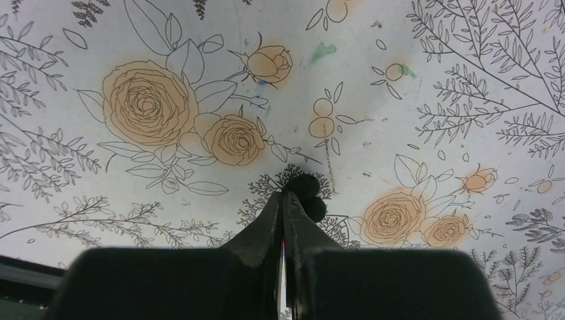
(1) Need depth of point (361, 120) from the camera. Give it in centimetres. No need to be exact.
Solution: 14 cm
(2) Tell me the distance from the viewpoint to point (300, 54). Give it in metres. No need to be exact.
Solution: 0.12 m
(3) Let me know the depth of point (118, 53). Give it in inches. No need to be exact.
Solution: 5 in
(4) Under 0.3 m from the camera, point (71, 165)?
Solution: yep
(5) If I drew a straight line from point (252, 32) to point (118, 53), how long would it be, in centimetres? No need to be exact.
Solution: 6 cm
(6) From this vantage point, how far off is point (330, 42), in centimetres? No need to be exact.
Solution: 12 cm
